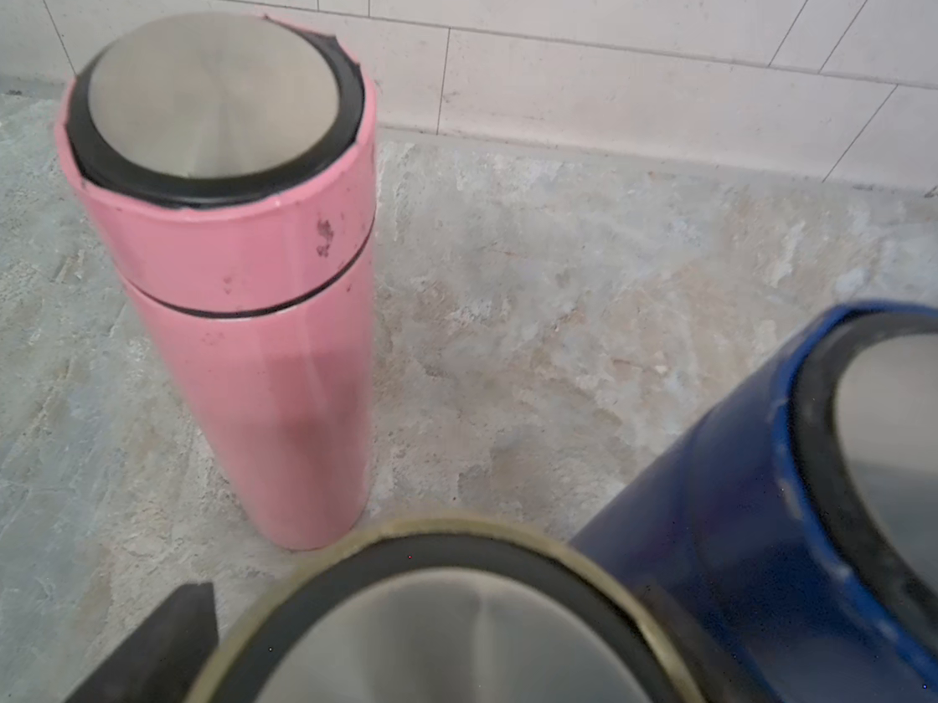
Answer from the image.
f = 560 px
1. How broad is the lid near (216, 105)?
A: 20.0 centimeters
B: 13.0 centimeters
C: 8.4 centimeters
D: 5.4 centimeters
D
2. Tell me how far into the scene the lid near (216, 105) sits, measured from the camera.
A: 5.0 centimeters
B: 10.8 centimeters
B
